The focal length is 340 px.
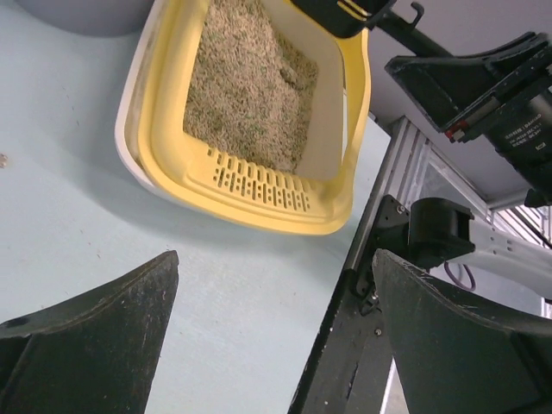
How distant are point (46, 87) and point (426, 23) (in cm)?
56.4

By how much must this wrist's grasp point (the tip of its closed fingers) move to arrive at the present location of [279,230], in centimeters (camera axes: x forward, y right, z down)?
(22.5, 0.3, 0.5)

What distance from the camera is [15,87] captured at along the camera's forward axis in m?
0.361

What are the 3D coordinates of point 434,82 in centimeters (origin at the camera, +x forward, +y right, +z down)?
(29.6, 13.7, -11.3)

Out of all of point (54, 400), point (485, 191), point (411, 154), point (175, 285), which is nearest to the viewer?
point (54, 400)

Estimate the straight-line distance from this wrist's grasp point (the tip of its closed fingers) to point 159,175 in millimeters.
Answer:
212

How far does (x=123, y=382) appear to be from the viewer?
0.310ft

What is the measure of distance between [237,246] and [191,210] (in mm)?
74

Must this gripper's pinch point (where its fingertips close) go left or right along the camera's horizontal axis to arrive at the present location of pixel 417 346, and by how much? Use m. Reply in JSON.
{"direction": "right", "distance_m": 0.042}

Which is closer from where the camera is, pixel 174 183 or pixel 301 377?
pixel 174 183

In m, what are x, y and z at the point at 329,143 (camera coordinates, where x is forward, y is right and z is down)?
(0.473, 0.071, -0.093)

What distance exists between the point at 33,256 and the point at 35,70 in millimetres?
212

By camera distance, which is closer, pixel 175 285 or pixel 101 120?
pixel 175 285

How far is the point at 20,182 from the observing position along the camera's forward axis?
0.336 metres

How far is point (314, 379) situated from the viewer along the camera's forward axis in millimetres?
430

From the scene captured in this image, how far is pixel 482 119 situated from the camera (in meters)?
0.285

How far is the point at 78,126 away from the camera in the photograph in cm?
38.0

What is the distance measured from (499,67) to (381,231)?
0.316m

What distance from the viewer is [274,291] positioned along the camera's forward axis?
0.440m

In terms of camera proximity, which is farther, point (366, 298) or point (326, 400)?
point (366, 298)

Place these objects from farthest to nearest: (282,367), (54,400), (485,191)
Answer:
(485,191), (282,367), (54,400)

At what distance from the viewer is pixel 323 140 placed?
49.4cm

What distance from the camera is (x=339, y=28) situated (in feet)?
0.956

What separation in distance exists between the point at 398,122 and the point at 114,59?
540mm

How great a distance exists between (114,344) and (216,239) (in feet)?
1.094

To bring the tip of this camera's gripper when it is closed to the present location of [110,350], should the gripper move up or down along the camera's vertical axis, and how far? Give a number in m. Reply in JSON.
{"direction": "down", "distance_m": 0.019}

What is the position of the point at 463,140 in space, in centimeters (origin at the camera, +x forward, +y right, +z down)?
(30.0, 16.5, -6.2)
